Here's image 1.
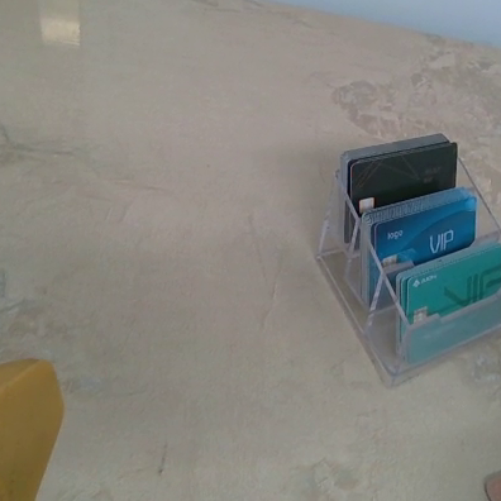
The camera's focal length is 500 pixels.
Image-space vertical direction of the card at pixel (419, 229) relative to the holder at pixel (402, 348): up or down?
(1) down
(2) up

(2)

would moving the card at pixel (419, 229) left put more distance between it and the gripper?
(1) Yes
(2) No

(2)

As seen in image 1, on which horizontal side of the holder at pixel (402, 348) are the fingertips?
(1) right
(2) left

(2)

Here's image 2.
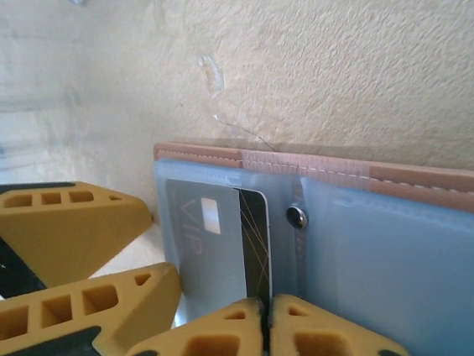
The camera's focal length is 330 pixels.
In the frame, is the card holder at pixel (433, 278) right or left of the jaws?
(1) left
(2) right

(2)

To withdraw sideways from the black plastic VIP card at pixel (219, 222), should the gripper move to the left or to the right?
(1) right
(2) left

(1)

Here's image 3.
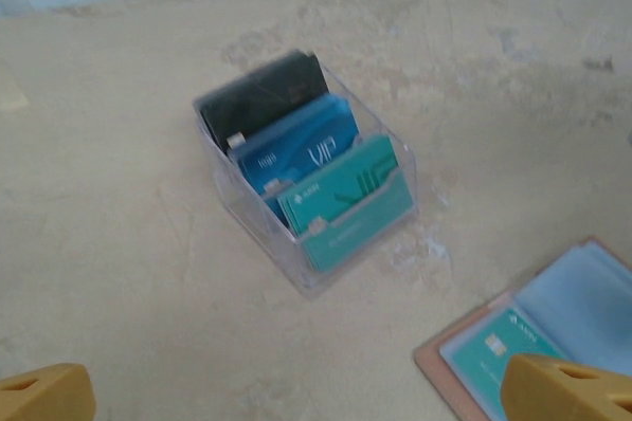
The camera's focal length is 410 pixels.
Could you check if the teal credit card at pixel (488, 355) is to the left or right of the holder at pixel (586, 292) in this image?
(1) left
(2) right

(1)

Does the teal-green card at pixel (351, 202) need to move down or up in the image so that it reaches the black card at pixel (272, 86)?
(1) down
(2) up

(2)

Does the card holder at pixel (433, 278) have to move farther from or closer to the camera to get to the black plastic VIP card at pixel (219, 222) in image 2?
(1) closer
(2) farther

(2)

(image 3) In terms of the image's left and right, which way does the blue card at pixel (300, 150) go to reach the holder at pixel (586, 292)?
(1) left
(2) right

(2)

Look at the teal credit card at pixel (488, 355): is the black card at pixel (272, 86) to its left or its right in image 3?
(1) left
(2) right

(1)

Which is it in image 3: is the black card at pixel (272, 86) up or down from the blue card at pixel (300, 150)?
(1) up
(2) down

(1)

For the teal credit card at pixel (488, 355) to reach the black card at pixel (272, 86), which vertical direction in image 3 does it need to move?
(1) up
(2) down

(1)

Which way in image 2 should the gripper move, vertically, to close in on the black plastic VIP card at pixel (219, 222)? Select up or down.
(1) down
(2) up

(2)

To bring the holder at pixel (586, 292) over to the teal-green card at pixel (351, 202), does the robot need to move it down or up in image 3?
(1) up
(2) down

(1)

